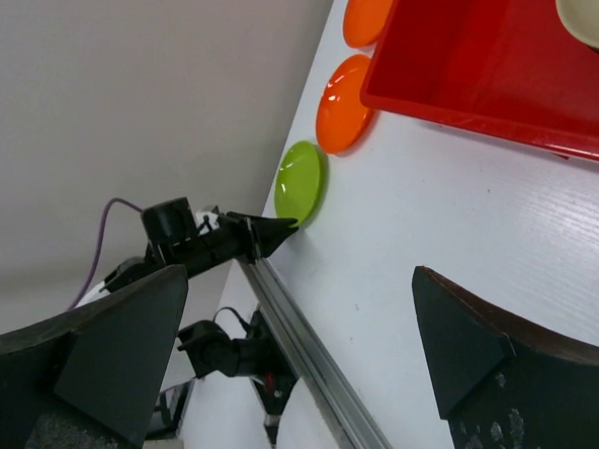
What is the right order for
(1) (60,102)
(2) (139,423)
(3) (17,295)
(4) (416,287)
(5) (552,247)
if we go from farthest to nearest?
(3) (17,295)
(1) (60,102)
(5) (552,247)
(4) (416,287)
(2) (139,423)

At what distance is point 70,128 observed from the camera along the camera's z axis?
2.333 feet

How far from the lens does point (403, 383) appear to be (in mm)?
411

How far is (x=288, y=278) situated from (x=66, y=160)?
45.8cm

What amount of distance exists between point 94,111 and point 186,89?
0.17m

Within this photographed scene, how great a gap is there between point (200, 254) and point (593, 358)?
22.22 inches

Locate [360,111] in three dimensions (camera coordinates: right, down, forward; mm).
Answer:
(88, -161, 564)

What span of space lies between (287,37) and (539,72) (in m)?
0.56

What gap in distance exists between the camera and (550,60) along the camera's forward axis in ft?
1.07

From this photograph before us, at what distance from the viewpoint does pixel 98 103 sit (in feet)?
2.34

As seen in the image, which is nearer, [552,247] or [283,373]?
[552,247]

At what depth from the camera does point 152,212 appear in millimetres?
561

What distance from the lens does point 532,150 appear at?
330 mm

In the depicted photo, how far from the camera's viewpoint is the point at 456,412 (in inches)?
3.99

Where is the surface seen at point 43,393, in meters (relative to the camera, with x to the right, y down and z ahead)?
(-0.047, 0.031, 0.073)

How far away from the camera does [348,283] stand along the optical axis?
1.733 feet

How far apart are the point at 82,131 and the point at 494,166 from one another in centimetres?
68.3

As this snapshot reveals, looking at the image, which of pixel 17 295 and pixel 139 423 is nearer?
pixel 139 423

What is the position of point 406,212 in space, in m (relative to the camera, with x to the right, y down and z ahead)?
(0.123, -0.013, 0.454)

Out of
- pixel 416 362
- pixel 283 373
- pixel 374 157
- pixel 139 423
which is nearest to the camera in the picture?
pixel 139 423

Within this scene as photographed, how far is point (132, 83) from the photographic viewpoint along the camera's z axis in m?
0.72

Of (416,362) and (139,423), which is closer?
(139,423)

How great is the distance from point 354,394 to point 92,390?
43.8cm
